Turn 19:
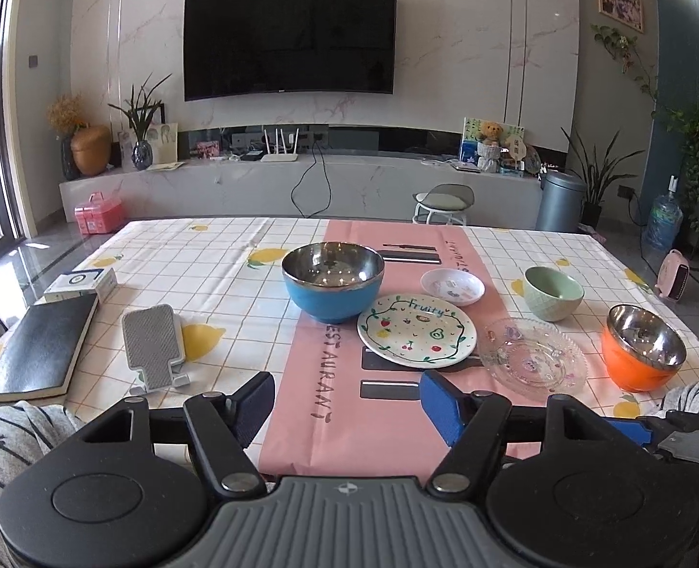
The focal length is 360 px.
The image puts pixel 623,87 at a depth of 1.65 meters.
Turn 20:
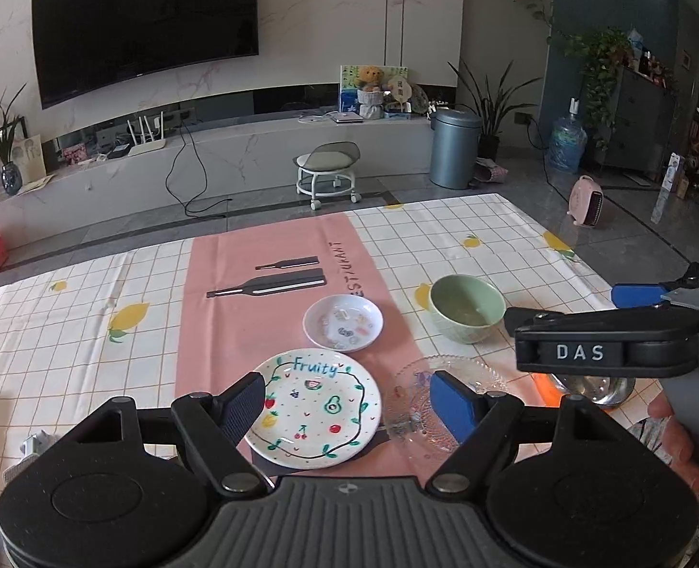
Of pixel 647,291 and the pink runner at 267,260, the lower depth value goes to pixel 647,291.
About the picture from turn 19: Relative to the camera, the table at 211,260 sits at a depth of 0.60 meters.
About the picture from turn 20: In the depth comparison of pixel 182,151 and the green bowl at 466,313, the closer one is the green bowl at 466,313.
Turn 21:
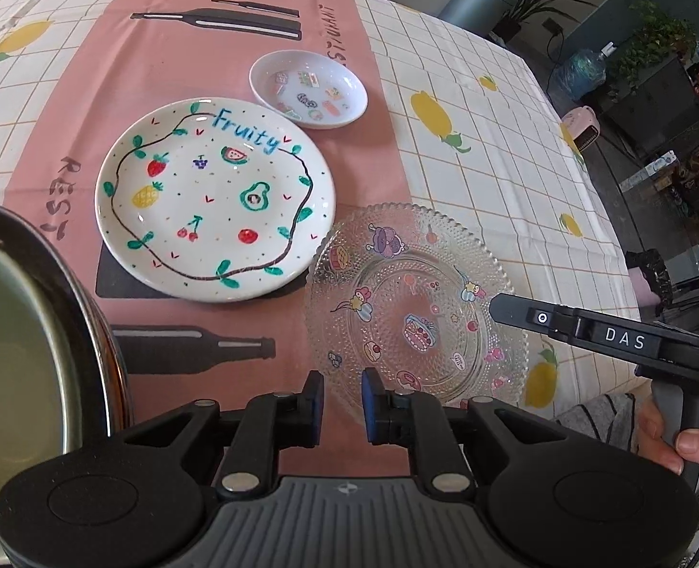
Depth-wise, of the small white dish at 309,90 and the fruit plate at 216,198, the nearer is the fruit plate.
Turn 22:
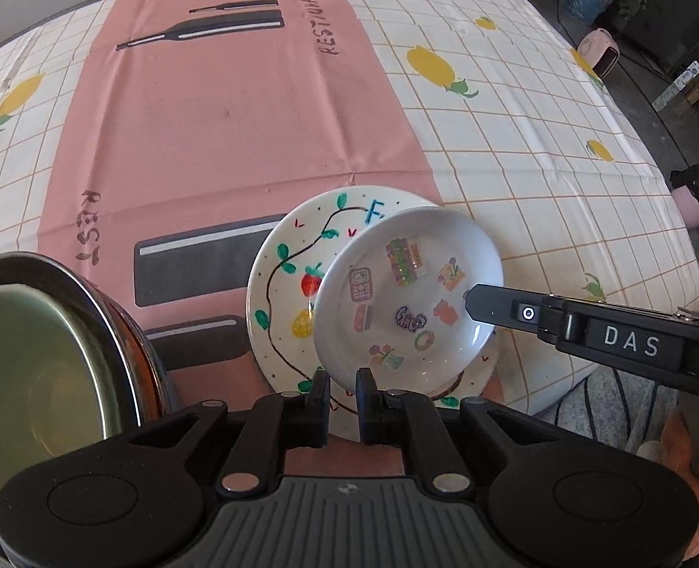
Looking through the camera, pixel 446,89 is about 0.30 meters away.
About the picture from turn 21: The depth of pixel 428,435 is 0.08 meters.
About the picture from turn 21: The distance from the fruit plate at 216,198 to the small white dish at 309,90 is 0.14 meters.
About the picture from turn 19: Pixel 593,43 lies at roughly 1.54 meters from the camera.
